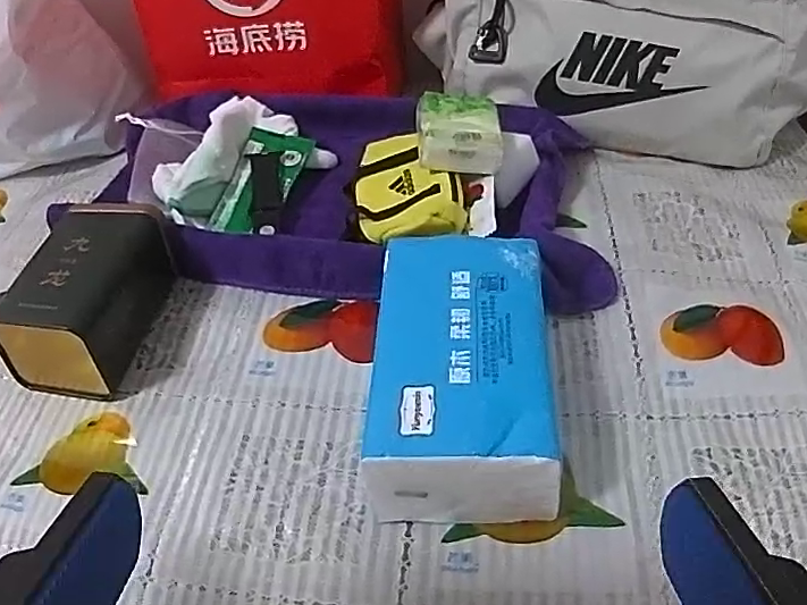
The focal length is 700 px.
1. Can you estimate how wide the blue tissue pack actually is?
Approx. 83 mm
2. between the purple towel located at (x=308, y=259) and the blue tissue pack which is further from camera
The purple towel
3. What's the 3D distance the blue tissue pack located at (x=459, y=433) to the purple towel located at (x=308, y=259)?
Approx. 186 mm
